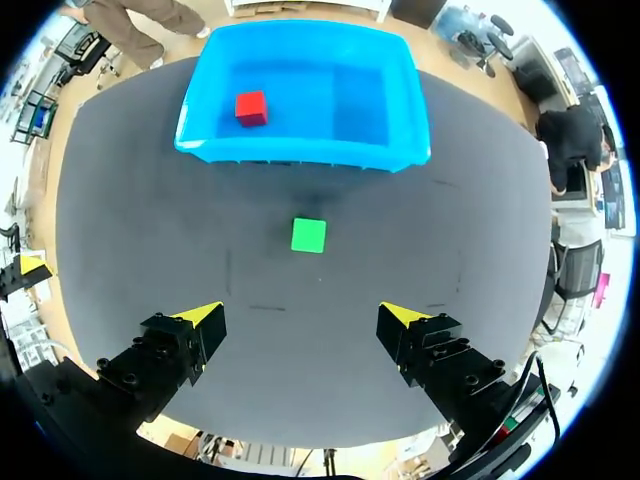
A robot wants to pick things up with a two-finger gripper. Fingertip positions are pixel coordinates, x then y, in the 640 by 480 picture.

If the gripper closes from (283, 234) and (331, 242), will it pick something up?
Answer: Yes

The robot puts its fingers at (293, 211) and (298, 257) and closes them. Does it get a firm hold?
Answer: Yes

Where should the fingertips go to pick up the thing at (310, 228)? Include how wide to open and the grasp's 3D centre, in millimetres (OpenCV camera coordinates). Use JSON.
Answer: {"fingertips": [[283, 231], [333, 237]], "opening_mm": 51, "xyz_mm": [0, 1, 217]}

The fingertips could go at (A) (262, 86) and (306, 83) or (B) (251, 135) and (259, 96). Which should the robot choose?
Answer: B

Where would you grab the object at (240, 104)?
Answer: [[232, 118], [277, 112]]

